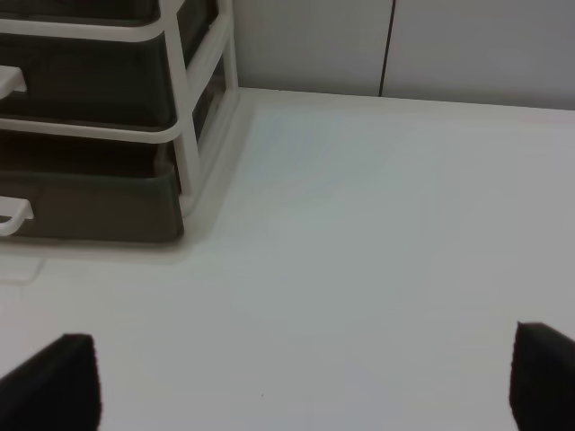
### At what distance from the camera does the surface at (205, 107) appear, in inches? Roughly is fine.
23 in

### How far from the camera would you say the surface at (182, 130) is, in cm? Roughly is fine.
46 cm

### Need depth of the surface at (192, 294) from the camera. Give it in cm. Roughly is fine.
45 cm

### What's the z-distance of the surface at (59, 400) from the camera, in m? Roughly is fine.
0.10 m

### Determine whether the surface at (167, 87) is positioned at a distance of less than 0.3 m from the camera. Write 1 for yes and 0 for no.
0

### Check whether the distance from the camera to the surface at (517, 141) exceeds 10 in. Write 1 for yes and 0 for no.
1

